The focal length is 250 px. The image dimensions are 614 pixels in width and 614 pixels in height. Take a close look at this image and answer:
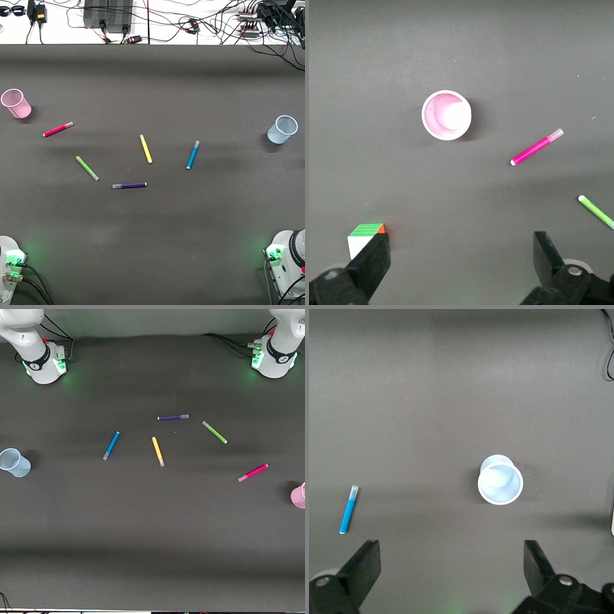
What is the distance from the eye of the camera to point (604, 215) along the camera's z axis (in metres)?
0.557

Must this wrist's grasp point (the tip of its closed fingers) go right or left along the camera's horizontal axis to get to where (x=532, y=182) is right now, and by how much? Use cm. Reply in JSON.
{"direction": "right", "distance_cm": 16.5}

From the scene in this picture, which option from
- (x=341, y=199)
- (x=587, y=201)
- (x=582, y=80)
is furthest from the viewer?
(x=341, y=199)

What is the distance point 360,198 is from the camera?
60.6 cm

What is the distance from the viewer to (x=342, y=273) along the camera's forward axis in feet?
0.361

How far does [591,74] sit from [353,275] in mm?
554

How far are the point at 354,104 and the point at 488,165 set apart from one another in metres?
0.326

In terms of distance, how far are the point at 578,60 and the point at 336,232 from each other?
0.695 meters

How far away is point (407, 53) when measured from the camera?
1.725 feet

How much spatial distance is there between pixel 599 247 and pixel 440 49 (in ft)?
1.966

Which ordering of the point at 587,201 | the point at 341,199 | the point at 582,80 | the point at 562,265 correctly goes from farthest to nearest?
the point at 341,199, the point at 587,201, the point at 582,80, the point at 562,265

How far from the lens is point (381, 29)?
0.520 metres

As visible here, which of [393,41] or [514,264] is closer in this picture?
[393,41]

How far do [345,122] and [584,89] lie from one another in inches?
20.90

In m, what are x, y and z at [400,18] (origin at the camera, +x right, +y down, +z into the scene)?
(-0.123, -0.273, 0.512)

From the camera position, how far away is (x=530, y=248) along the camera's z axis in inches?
23.67

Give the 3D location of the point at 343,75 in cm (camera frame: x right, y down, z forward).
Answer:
(-25.4, -16.6, 54.6)

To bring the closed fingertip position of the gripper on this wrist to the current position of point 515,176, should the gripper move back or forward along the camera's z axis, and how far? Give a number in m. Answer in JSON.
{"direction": "forward", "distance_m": 0.401}

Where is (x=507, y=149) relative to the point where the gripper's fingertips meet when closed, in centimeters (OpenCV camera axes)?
(10.2, -7.0, 38.9)

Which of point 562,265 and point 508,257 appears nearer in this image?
point 562,265

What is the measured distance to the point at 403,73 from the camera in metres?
0.535

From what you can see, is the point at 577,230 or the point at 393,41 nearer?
the point at 393,41

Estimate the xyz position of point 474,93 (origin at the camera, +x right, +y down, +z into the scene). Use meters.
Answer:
(0.029, -0.128, 0.532)

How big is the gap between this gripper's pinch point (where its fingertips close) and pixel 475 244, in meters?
0.477

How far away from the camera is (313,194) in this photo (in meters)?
0.614

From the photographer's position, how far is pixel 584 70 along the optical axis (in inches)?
19.82

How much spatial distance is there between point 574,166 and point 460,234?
0.318 m
